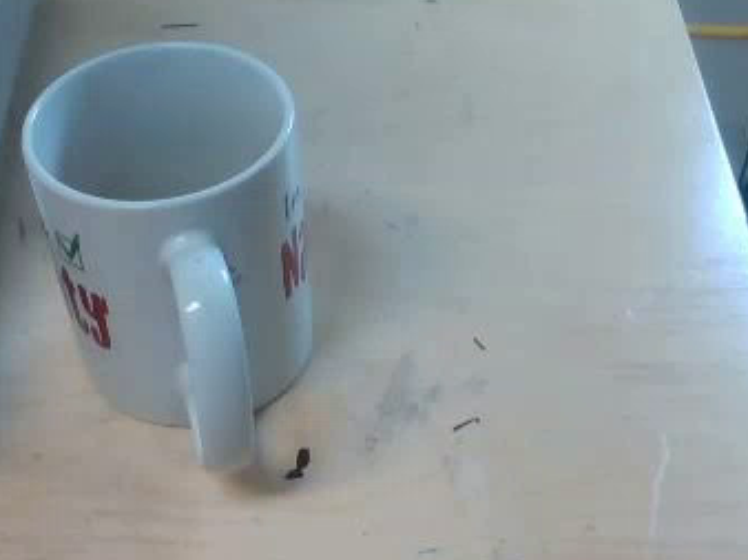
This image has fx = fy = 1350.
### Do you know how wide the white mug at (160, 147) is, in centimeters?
7.6 cm

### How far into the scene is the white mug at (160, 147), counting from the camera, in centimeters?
44.6 cm

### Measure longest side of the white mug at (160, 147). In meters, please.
0.120 m

